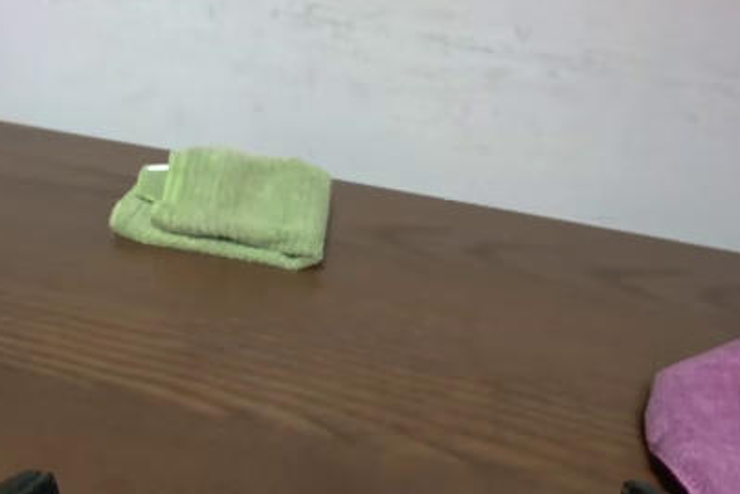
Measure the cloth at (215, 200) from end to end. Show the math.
Actual size ≈ 15.9 cm
Endpoints: (135, 186), (325, 220)
Apparent size = √((325 − 135)² + (220 − 186)²) = 193 px
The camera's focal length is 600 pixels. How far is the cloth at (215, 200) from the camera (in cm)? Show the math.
Depth = focal length × actual size ÷ apparent size = 600 × 15.9 ÷ 193 = 49.4 cm
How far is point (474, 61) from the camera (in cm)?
56.1
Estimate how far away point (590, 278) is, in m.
0.51
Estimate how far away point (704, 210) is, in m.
0.60
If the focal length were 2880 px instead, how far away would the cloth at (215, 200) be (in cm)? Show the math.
Depth = focal length × actual size ÷ apparent size = 2880 × 15.9 ÷ 193 = 237.3 cm
